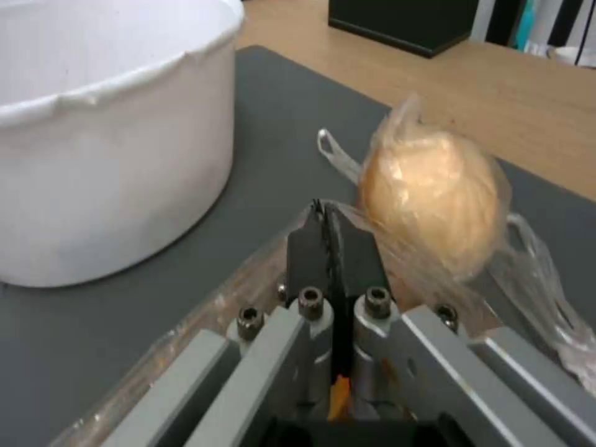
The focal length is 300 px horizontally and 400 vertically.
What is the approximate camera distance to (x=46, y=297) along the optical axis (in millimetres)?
183

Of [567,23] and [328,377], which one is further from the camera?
[567,23]

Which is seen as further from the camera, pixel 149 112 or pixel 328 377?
pixel 149 112

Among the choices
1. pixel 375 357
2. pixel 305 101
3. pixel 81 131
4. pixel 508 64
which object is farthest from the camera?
pixel 508 64

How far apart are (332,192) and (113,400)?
16.4 cm

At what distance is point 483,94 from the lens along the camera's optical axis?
33.5cm

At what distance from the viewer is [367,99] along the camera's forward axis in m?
0.331

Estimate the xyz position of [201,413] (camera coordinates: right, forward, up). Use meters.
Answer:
(-0.022, 0.067, -0.032)

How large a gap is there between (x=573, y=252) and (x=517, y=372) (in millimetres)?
174

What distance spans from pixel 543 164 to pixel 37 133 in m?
0.334

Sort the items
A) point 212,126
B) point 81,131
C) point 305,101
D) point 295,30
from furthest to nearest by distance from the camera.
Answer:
point 295,30, point 305,101, point 212,126, point 81,131

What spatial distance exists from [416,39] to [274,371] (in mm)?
446

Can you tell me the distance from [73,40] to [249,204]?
0.673 feet

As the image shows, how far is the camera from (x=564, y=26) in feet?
2.930

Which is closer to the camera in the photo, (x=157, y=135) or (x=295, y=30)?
(x=157, y=135)

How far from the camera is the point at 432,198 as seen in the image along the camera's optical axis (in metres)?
0.155

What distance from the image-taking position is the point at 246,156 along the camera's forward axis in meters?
0.266

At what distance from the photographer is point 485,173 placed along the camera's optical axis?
0.158 meters

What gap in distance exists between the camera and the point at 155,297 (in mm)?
180

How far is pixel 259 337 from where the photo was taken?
7.4cm

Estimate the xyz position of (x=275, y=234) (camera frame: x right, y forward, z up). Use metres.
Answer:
(-0.016, 0.205, -0.007)

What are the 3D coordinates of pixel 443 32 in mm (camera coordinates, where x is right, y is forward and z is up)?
(197, 409, 192)

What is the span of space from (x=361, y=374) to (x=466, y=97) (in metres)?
0.324
